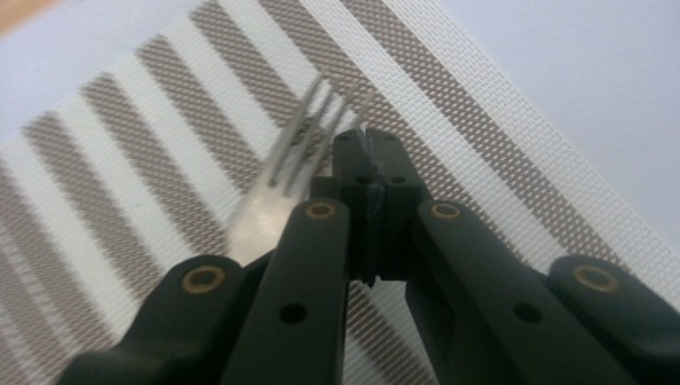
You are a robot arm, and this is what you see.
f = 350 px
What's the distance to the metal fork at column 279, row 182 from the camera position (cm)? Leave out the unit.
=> 11.6
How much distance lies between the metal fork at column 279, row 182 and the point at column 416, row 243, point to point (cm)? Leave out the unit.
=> 5.4
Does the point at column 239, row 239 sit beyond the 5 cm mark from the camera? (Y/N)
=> Y
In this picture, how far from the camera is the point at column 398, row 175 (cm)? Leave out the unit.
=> 8.6
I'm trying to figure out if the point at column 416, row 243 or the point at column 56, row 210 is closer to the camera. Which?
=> point at column 416, row 243
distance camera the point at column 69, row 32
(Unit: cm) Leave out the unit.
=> 12.9
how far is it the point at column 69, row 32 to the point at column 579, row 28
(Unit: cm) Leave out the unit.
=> 18.6
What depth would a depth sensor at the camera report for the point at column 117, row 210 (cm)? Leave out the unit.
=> 11.6
